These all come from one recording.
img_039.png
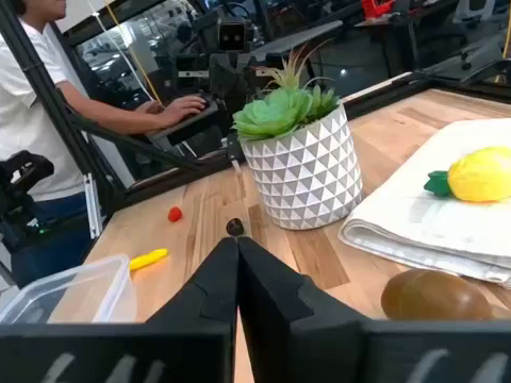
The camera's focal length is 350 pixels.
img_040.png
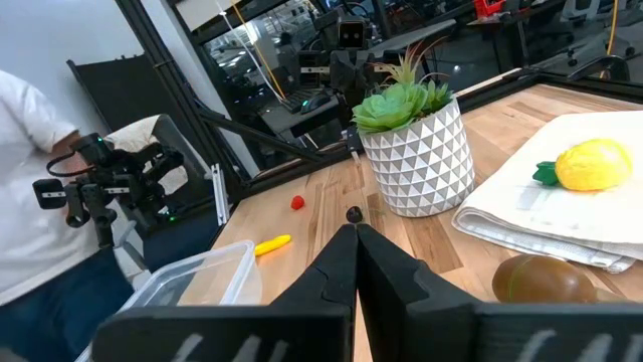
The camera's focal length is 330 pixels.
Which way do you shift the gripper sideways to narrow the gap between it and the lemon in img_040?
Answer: right
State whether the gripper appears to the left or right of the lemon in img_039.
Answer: left
